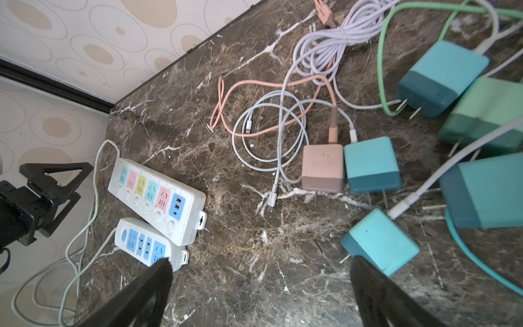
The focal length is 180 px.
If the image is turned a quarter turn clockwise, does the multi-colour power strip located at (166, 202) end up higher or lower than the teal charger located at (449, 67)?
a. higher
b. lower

a.

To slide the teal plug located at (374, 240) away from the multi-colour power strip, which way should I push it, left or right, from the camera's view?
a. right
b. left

a.

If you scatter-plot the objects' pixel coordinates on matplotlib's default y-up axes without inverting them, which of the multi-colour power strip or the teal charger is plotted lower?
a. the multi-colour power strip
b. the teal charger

b.

